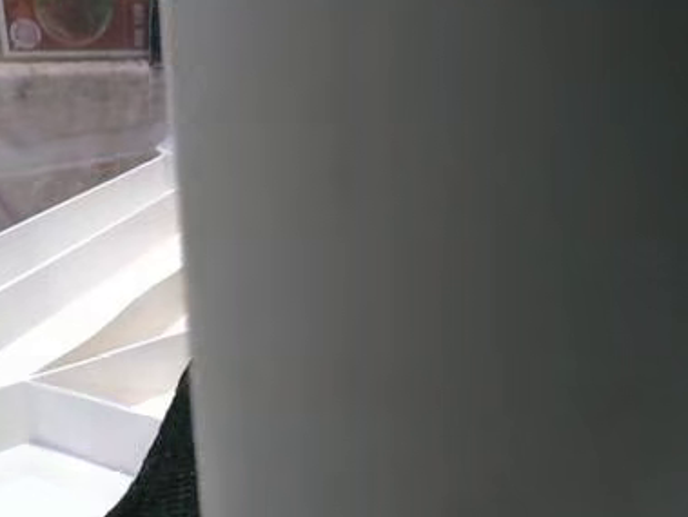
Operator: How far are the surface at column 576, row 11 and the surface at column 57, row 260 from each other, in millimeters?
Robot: 418 millimeters.
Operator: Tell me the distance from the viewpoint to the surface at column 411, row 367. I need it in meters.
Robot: 0.053 meters.
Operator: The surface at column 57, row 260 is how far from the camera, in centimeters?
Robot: 42.6 centimeters.
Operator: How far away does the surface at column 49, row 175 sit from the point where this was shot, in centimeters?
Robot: 96.5 centimeters.
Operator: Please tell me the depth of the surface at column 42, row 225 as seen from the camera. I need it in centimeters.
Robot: 45.5 centimeters.
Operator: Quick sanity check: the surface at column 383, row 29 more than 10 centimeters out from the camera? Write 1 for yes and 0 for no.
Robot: 0
